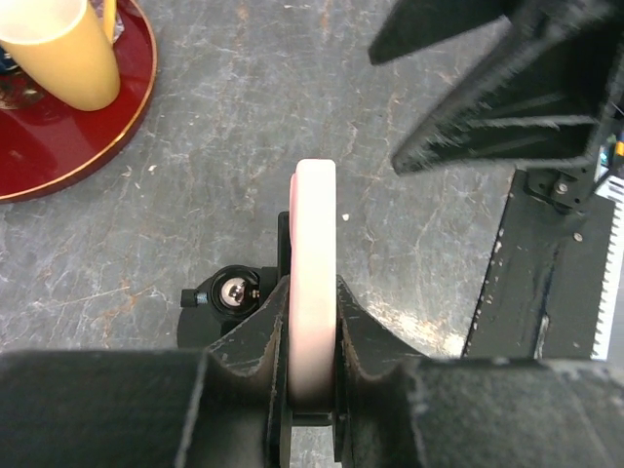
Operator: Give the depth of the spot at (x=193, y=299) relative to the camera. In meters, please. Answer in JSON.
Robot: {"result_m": 0.184}
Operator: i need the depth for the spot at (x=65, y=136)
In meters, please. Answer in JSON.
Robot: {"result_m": 0.388}
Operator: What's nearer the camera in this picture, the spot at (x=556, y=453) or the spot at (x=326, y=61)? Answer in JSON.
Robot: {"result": "spot at (x=556, y=453)"}
